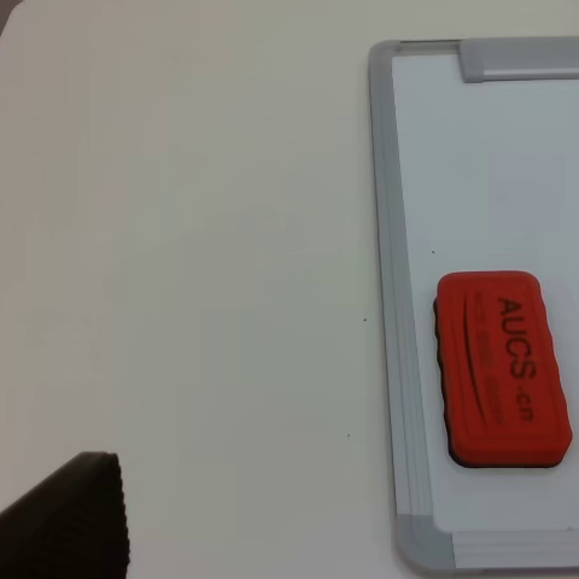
[request] For this image, determine the depth of the whiteboard. I need it in centimeters. Answer in JSON.
[reply] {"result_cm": 47.5}
[request] Does a 7.6 cm opening suffice to grasp the eraser across its width? Answer in JSON.
[reply] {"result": true}
[request] Before I go further, how long is the eraser (centimeters)? Answer in JSON.
[reply] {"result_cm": 10.5}
